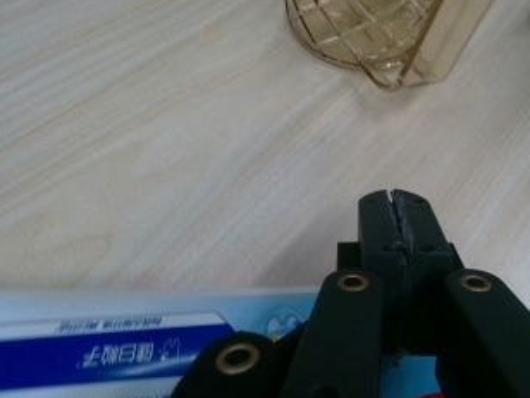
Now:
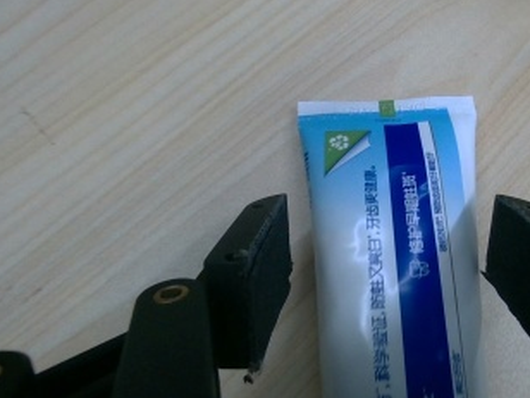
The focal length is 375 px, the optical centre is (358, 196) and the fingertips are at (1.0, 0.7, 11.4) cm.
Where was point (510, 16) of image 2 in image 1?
[262, 98]
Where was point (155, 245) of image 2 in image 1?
out of view
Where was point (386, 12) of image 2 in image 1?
[139, 99]
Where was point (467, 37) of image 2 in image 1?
[218, 118]
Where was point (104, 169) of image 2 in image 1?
out of view
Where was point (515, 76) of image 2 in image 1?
[261, 151]
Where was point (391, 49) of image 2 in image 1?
[138, 132]
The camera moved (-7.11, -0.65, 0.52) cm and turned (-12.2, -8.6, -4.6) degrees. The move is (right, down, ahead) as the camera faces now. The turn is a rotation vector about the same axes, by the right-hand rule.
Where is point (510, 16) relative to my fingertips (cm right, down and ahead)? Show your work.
Match in image 1: (262, 98)
Lens distortion: small
Without the rotation = (262, 98) rotated by (12.2, 8.6, 4.6) degrees = (327, 4)
Parallax in x = 327 - 510 = -183 px
Pixels from centre = 327 - 358 = -31 px
Depth = (focal length * move right - pixels from centre * move ahead) / parallax = (375 * (-7.11) - (-31) * 0.52) / (-183) = (-2666.25 - (-16.12)) / (-183) = -2650.13 / (-183) = 14.5 cm
Right of the camera = (x - centre x) * depth / focal length = (510 - 358) * 14.5 / 375 = 5.9 cm
Down from the camera = (y - centre y) * depth / focal length = (16 - 196) * 14.5 / 375 = -7.0 cm
Offset = (right, down, depth) - fingertips = (5.9, -7.0, 14.5) - (1.0, 0.7, 11.4) = (4.9, -7.7, 3.1) cm
Would closing now pinch that exact spot? no
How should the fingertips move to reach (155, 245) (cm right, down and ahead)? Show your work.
Match in image 1: out of view, so can't triangulate
Depth ≈ 12.0 cm
Right of the camera = (x - centre x) * depth / focal length = (155 - 358) * 12.0 / 375 = -6.5 cm
Down from the camera = (y - centre y) * depth / focal length = (245 - 196) * 12.0 / 375 = 1.6 cm
Offset = (right, down, depth) - fingertips = (-6.5, 1.6, 12.0) - (1.0, 0.7, 11.4) = (-7.5, 0.9, 0.6) cm
Would closing now pinch that exact spot? no
